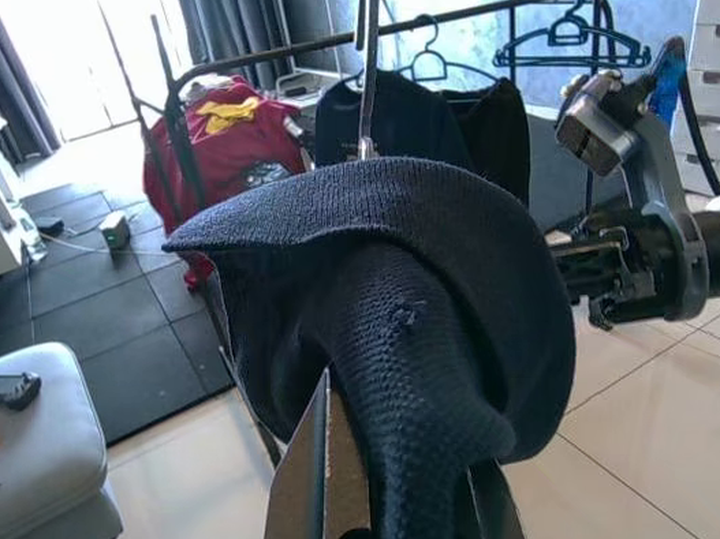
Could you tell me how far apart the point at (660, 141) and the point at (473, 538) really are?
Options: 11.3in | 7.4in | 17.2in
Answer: 11.3in
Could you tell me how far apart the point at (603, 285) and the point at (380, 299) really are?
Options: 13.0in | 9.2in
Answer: 9.2in
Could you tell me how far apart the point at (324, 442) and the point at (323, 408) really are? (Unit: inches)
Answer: 0.2in
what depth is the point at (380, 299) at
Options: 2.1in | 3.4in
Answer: 3.4in
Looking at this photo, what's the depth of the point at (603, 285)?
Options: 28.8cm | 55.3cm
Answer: 28.8cm
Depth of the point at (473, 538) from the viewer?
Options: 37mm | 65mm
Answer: 65mm
